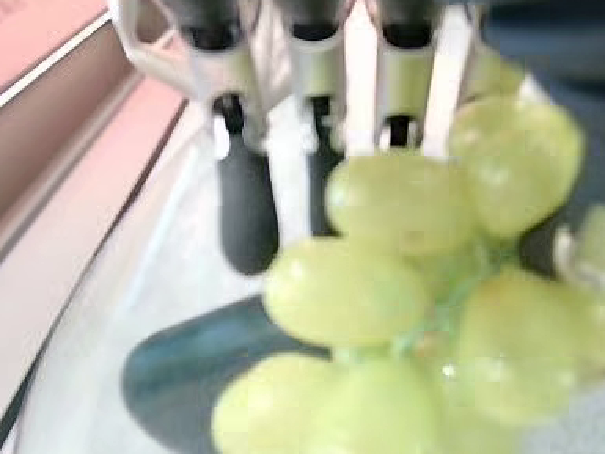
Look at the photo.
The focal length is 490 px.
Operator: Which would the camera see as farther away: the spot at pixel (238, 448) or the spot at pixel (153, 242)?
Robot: The spot at pixel (153, 242)
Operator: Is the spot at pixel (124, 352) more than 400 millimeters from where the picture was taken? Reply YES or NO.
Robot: NO
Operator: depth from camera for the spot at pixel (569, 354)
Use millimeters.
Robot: 93 millimeters
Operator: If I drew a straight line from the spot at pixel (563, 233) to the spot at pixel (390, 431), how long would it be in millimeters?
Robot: 54 millimeters
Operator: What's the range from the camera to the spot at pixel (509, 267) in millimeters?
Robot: 103 millimeters
